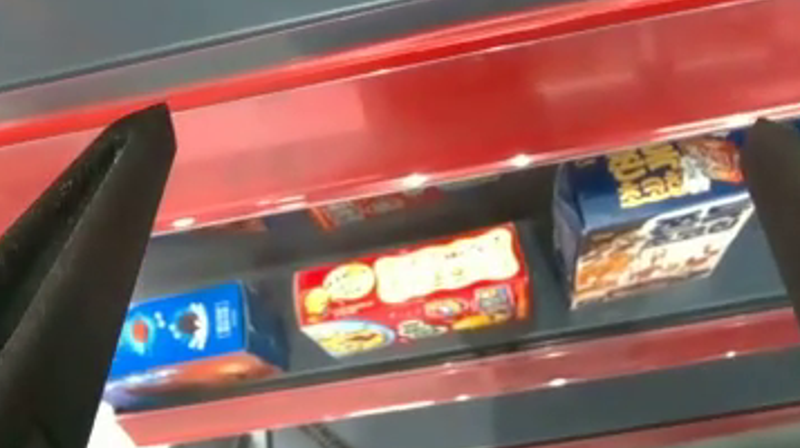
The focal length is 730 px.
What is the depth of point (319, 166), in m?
0.179
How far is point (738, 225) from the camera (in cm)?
42.3
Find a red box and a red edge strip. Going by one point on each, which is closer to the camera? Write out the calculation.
Red box: pixel (395, 296), depth ≈ 45.1 cm
Red edge strip: pixel (639, 352), depth ≈ 51.6 cm
Compare the depths: 45.1 < 51.6
Closer: red box
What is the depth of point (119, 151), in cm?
10.9
